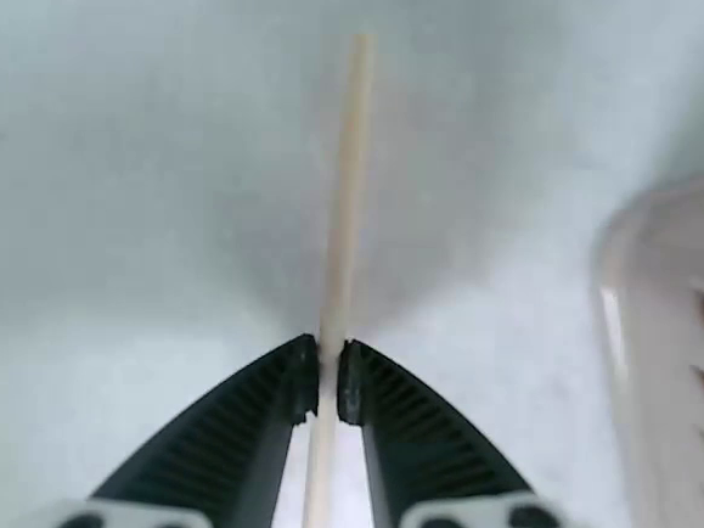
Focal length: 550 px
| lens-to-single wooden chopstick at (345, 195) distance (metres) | 0.127 |
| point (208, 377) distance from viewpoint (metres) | 0.138 |
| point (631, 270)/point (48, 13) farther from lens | point (631, 270) |
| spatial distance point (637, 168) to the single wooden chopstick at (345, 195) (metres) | 0.069 |
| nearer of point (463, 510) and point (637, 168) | point (463, 510) |
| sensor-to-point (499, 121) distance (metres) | 0.124 |
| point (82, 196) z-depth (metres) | 0.123 |
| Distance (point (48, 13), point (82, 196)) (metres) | 0.037 |
